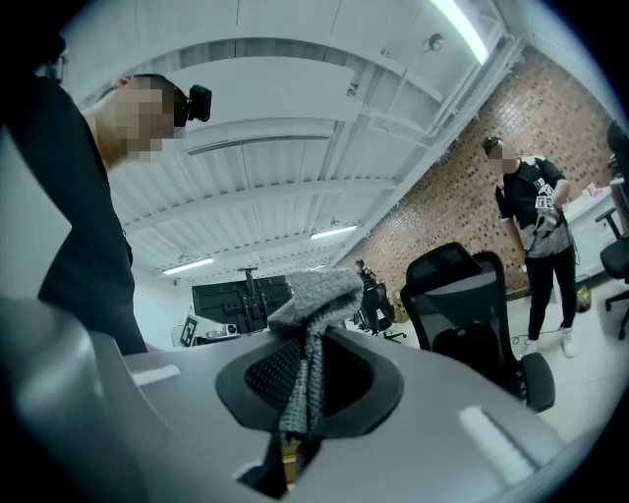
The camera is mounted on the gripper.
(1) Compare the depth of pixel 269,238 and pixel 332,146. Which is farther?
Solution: pixel 269,238
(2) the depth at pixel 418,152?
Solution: about 2.10 m
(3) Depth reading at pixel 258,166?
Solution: about 1.69 m
